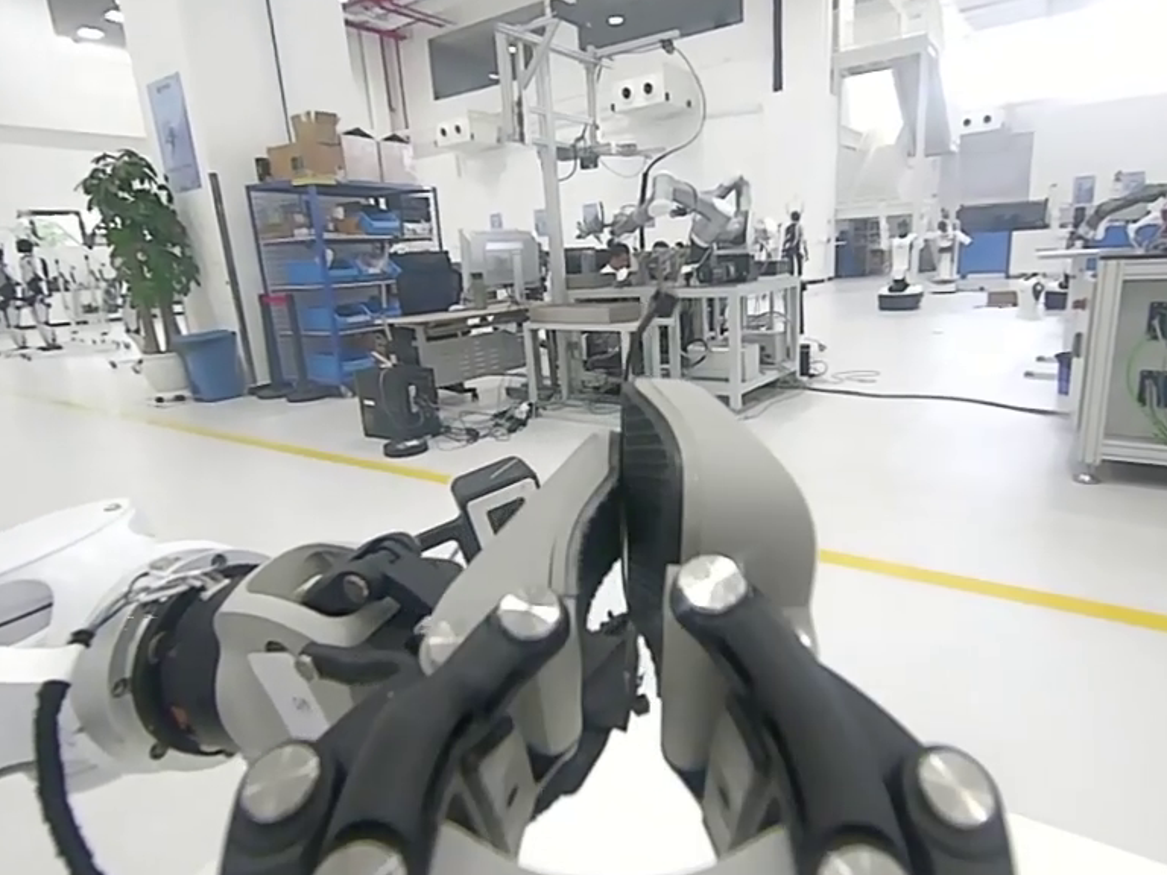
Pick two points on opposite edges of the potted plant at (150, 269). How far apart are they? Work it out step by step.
True size ~ 47.0 cm
Endpoints: (121, 280), (193, 254)
Apparent size = sqrt((193 - 121)**2 + (280 - 254)**2) = 77 px
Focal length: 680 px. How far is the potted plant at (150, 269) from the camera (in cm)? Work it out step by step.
Distance from the camera = focal length * true size / apparent size = 680 * 47.0 / 77 = 415.1 cm
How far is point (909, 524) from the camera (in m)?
2.398
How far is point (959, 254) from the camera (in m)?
6.366
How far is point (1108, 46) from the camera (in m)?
5.951
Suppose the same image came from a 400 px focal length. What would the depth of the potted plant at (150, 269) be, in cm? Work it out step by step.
Distance from the camera = focal length * true size / apparent size = 400 * 47.0 / 77 = 244.2 cm
